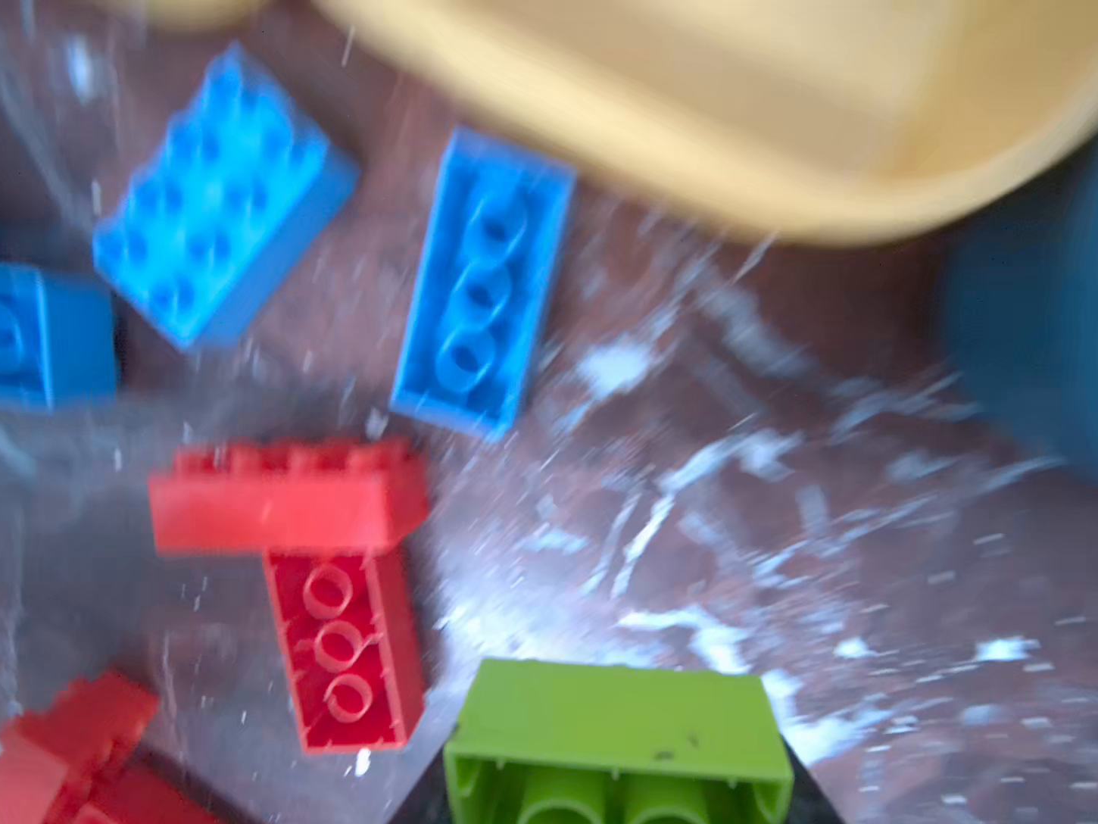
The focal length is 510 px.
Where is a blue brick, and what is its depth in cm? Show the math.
Pixel: (501, 200)
Edge pixels: (419, 271), (547, 299)
Size in pixels = sqrt((547 - 419)^2 + (299 - 271)^2) = 131 px
Physical size ≈ 3.4 cm
Distance from the camera = focal length * physical size / size in pixels = 510 * 3.4 / 131 = 13.2 cm
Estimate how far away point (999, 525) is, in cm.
16.6
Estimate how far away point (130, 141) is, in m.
0.151
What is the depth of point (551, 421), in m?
0.162
